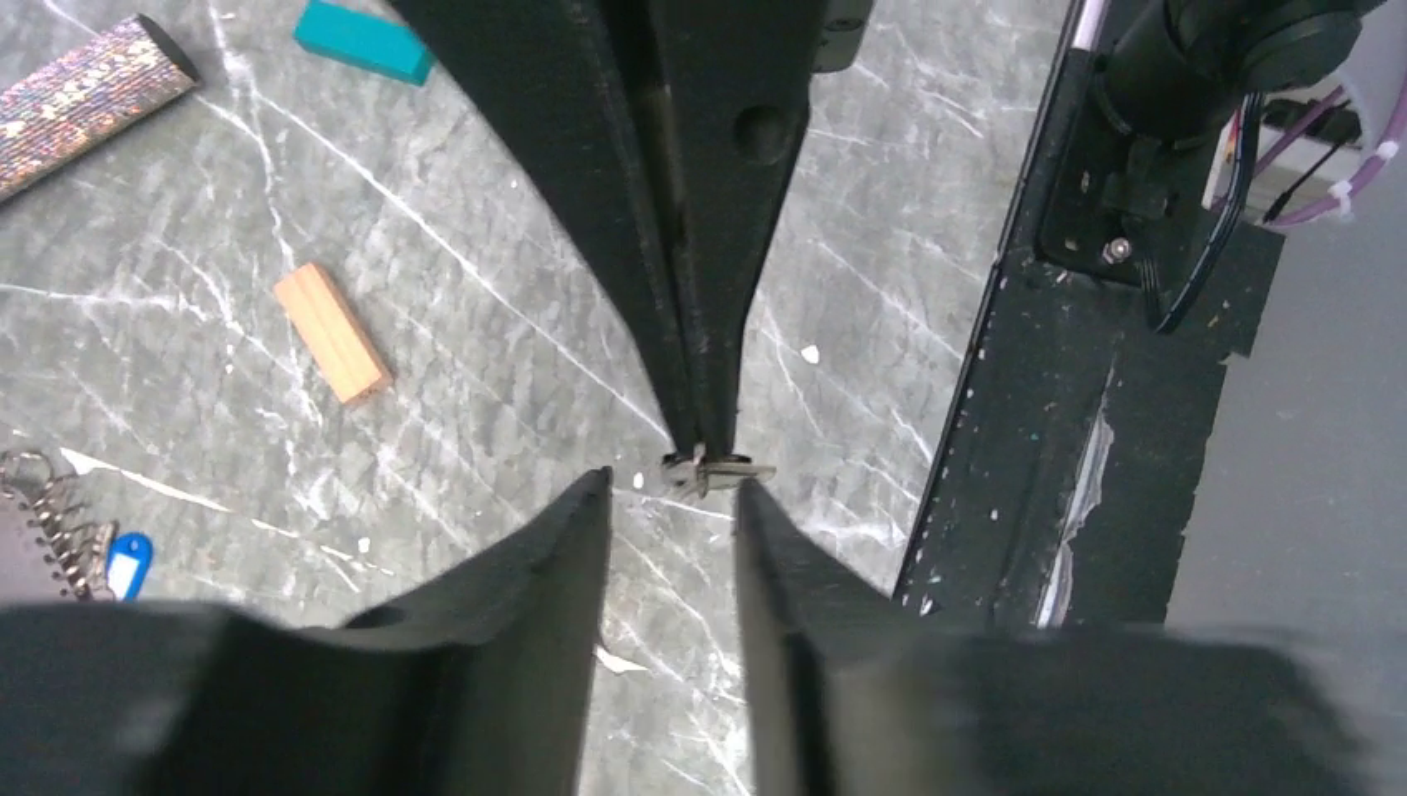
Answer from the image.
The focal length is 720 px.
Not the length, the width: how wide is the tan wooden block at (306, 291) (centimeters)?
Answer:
About 2.8 cm, judging by the image.
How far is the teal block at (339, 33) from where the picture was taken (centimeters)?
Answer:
I'd say 38.8 cm.
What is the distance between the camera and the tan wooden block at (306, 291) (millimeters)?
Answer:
It's about 366 mm away.
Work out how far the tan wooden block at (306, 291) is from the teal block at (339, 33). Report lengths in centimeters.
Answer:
Estimated: 14.6 cm.
